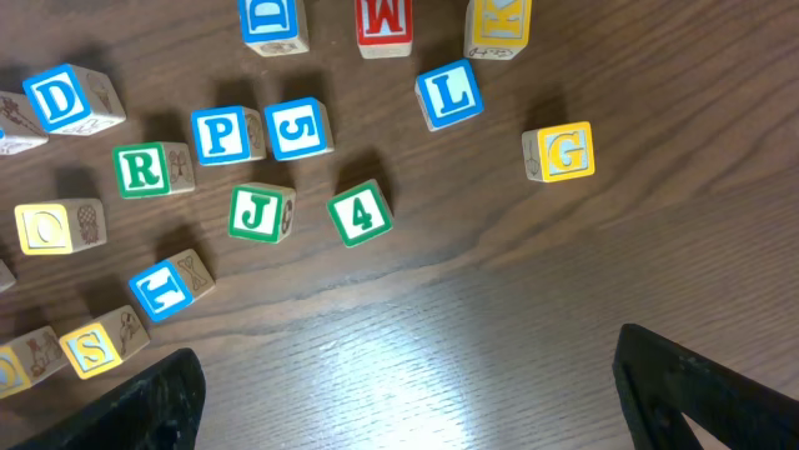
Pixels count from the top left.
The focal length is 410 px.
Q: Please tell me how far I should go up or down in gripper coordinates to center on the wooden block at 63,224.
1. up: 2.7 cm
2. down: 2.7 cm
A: 2.
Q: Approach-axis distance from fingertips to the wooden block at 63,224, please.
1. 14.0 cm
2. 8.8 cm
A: 1.
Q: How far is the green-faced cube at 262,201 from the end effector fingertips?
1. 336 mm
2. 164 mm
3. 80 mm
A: 2.
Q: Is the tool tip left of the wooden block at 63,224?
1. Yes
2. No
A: 2.
